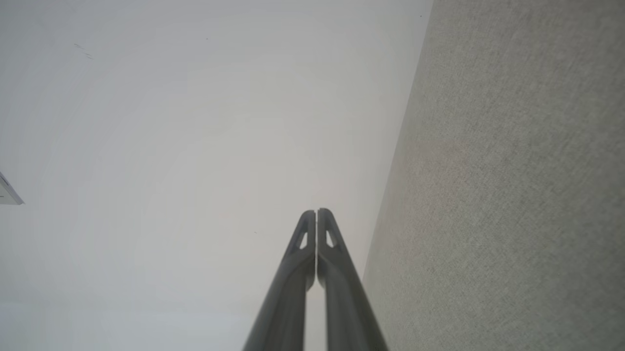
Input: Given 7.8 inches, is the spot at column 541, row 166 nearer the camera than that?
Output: yep
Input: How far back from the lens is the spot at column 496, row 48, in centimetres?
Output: 18 centimetres
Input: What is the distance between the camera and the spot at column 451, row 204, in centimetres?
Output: 23 centimetres
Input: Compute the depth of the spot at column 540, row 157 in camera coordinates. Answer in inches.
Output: 6 inches
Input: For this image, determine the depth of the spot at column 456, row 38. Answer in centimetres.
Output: 23 centimetres
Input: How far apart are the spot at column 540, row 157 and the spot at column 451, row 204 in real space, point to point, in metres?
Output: 0.10 metres
